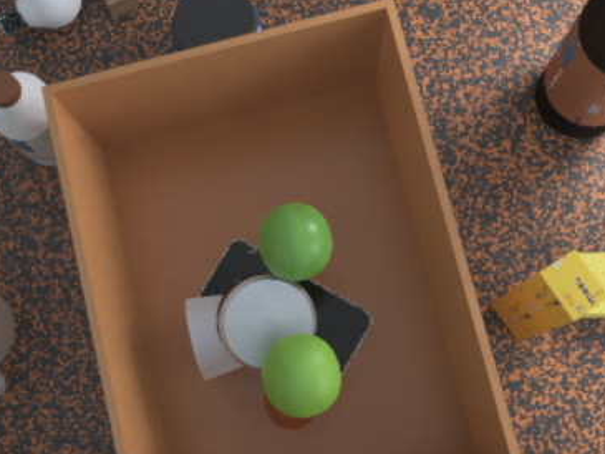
1. Looking from the camera, how much further away is the point at column 372, row 151 than the point at column 262, row 292 in m? No need to be exact.
0.14 metres
2. How far is the can seen at column 262, row 315 from the point at column 372, row 151 in m? No need to be exact.
0.23 metres
3. How far away does the can seen at column 262, row 315 sit from the point where this was shot in m? No need to be exact.
0.75 metres
4. The point at column 266, row 204 is how far from the camera in m? No need to be exact.
0.88 metres
5. For this image, determine the depth of the point at column 249, row 111. Report lengths in m. No need to be exact.
0.89 metres
6. distance from camera to the point at column 423, row 255 in m? No need to be exact.
0.86 metres
7. Could you check if the point at column 551, row 121 is closer to the camera than 2.1 metres? Return a boolean.
true
8. Estimate the camera's range to the point at column 212, row 252. Report lengths in m. No need to be exact.
0.87 metres
